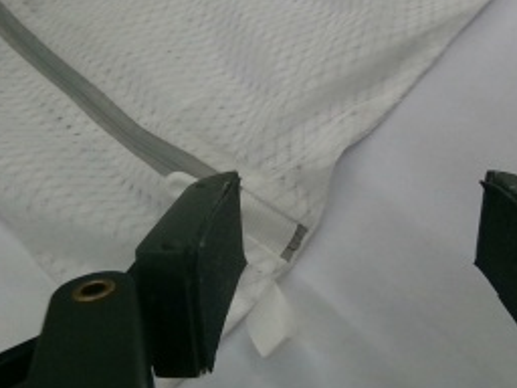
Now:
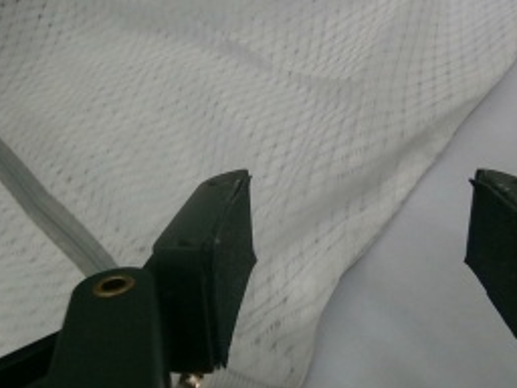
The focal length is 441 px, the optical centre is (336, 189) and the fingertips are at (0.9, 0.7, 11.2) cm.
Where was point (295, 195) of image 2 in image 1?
[311, 83]
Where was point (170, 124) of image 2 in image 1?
[198, 32]
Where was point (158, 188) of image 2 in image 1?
[189, 80]
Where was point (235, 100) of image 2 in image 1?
[256, 12]
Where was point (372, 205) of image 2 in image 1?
[376, 97]
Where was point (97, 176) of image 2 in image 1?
[134, 69]
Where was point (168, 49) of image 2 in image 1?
out of view
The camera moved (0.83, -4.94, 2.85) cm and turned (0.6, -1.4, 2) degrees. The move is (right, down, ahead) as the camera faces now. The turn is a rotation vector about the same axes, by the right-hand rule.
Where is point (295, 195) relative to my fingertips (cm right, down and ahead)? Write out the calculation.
Same point in image 1: (311, 83)
Lens distortion: small
Corrected for the turn = (311, 83) rotated by (-0.6, 1.4, -2) degrees = (318, 89)
Parallax in y = 89 - 195 = -106 px
Pixels from centre = 89 - 189 = -100 px
Depth = (focal length × move down - pixels from centre × move ahead) / parallax = (441 × (-4.94) - (-100) × 2.85) / (-106) = (-2178.54 - (-285)) / (-106) = -1893.54 / (-106) = 17.9 cm
Right of the camera = (x - centre x) × depth / focal length = (295 - 336) × 17.9 / 441 = -1.7 cm
Down from the camera = (y - centre y) × depth / focal length = (195 - 189) × 17.9 / 441 = 0.2 cm
From the fingertips = (right, down, depth) - fingertips = (-1.7, 0.2, 17.9) - (0.9, 0.7, 11.2) = (-2.6, -0.5, 6.7) cm
Between the fingers? no
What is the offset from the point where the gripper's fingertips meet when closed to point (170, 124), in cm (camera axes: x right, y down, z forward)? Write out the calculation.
Same point in image 1: (198, 32)
Lens distortion: small
Corrected for the turn = (198, 32) rotated by (-0.6, 1.4, -2) degrees = (205, 43)
Parallax in y = 43 - 124 = -81 px
Pixels from centre = 43 - 189 = -146 px
Depth = (focal length × move down - pixels from centre × move ahead) / parallax = (441 × (-4.94) - (-146) × 2.85) / (-81) = (-2178.54 - (-416.1)) / (-81) = -1762.44 / (-81) = 21.8 cm
Right of the camera = (x - centre x) × depth / focal length = (170 - 336) × 21.8 / 441 = -8.2 cm
Down from the camera = (y - centre y) × depth / focal length = (124 - 189) × 21.8 / 441 = -3.2 cm
From the fingertips = (right, down, depth) - fingertips = (-8.2, -3.2, 21.8) - (0.9, 0.7, 11.2) = (-9.1, -3.9, 10.6) cm
Between the fingers? no
